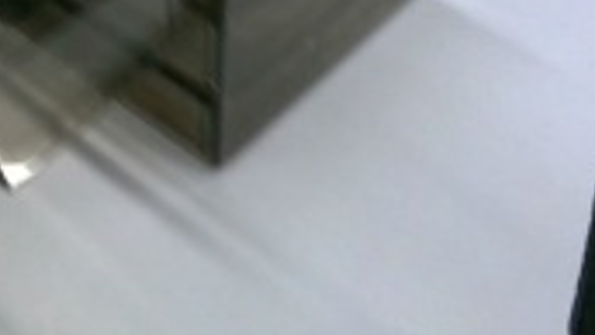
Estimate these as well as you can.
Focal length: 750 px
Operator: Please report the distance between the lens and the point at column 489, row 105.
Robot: I'd estimate 0.301 m.
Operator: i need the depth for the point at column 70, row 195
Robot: Close to 0.256 m.
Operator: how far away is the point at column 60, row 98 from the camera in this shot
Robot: It's roughly 0.176 m from the lens.
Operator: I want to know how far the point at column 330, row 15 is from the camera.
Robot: Its depth is about 0.270 m.
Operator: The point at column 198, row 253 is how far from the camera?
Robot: About 0.247 m.
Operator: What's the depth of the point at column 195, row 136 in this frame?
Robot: Roughly 0.261 m from the viewpoint.
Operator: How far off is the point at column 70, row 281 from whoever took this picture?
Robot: 0.235 m.
